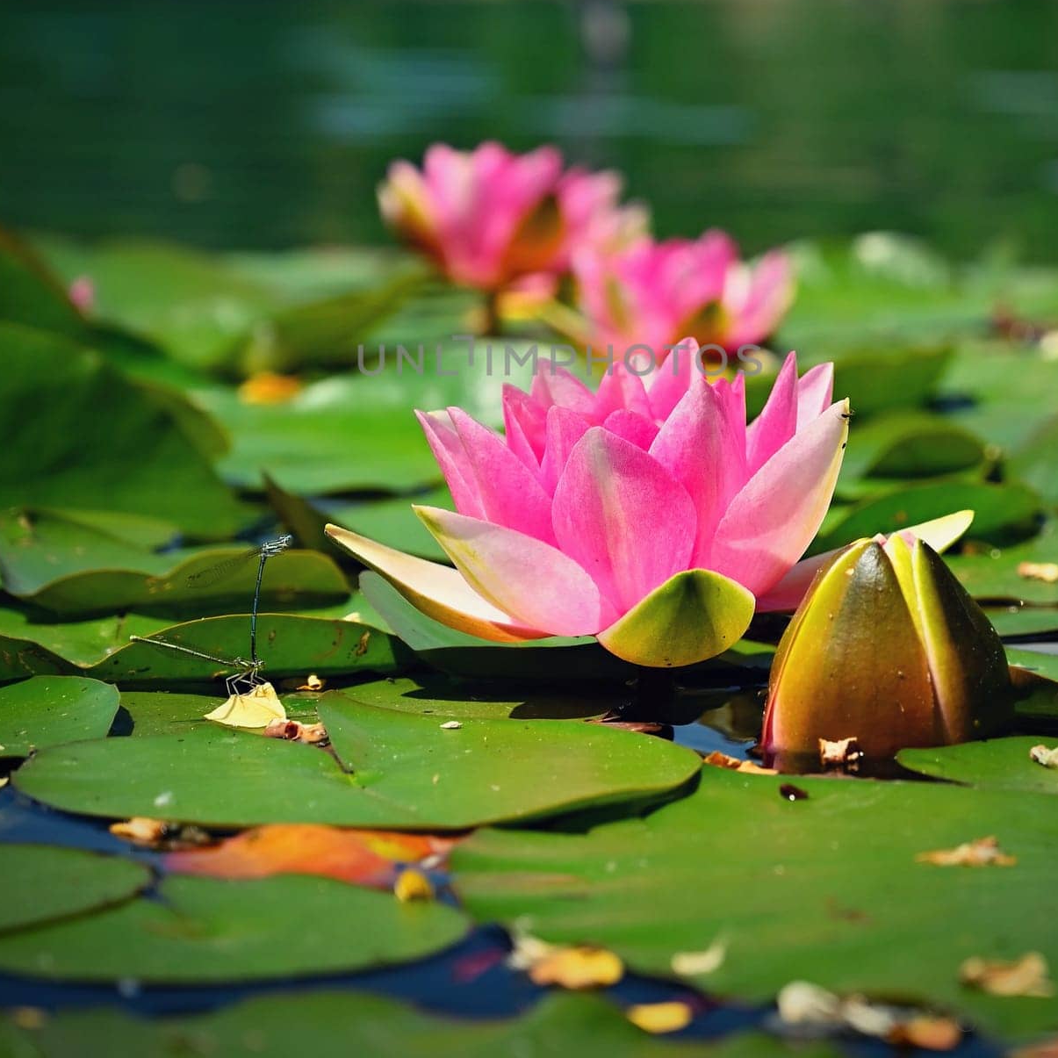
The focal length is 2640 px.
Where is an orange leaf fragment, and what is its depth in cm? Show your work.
Position in the image: (310, 854)
Opposite edges: (163, 860), (453, 844)
Size in pixels = sqrt((453 - 163)^2 + (860 - 844)^2) = 290 px
True size: about 5.3 cm
Distance from the camera = focal length * true size / size in pixels = 2640 * 5.3 / 290 = 48.2 cm
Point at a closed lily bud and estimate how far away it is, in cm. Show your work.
Position in the image: (883, 658)
Opposite edges: (762, 725), (978, 610)
Size in pixels = sqrt((978 - 762)^2 + (725 - 610)^2) = 245 px
True size: about 4.8 cm
Distance from the camera = focal length * true size / size in pixels = 2640 * 4.8 / 245 = 51.7 cm
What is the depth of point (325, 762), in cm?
51.6
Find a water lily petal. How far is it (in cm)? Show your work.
Position in the image: (435, 591)
Opposite edges: (328, 529), (544, 636)
Size in pixels = sqrt((544 - 328)^2 + (636 - 529)^2) = 241 px
True size: about 5.0 cm
Distance from the camera = focal length * true size / size in pixels = 2640 * 5.0 / 241 = 54.8 cm
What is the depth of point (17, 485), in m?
0.68
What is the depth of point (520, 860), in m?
0.48
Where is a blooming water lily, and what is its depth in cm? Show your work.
Position in the image: (623, 509)
Opposite edges: (362, 559), (842, 454)
Size in pixels = sqrt((842 - 362)^2 + (559 - 454)^2) = 491 px
True size: about 10.1 cm
Distance from the camera = focal length * true size / size in pixels = 2640 * 10.1 / 491 = 54.3 cm
